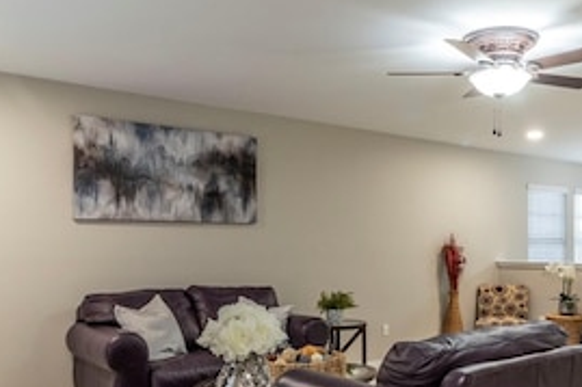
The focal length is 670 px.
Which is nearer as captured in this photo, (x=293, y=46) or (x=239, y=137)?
(x=293, y=46)

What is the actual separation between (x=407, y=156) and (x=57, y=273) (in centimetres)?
393

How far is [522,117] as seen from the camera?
6391 mm

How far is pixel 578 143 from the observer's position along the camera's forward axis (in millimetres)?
7783

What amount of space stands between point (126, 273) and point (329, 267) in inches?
81.5

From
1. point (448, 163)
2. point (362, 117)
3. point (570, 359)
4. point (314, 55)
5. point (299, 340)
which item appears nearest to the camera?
point (570, 359)

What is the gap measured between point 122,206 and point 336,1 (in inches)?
109

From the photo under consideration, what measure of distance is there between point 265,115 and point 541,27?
10.5 feet

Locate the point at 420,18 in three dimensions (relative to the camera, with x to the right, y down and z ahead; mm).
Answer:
(719, -940, 3652)

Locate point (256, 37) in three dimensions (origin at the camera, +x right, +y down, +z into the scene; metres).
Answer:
(-0.18, -0.91, 4.15)

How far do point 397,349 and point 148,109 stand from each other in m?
3.90

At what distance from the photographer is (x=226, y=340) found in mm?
2348

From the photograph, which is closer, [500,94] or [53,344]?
[500,94]

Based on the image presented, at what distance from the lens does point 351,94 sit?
5518mm

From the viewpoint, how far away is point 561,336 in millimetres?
2753

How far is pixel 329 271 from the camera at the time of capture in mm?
6721

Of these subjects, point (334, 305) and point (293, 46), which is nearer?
point (293, 46)

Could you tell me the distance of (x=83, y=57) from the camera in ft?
15.4

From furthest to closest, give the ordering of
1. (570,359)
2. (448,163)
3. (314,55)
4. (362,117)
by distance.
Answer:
(448,163) > (362,117) > (314,55) > (570,359)

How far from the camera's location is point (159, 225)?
5729 millimetres

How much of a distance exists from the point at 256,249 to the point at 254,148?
0.93 m

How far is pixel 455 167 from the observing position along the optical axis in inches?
314

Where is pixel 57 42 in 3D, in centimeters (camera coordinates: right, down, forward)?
(-137, -89, 439)
